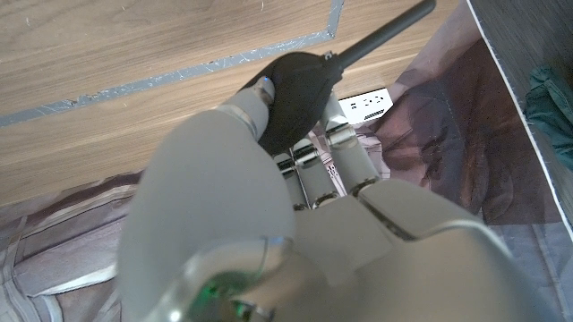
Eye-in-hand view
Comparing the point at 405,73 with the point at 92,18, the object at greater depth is the point at 405,73.
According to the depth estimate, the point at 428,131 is 55.7 cm from the camera.
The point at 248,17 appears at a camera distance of 23.8 cm.
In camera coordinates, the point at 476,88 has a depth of 50.7 cm.
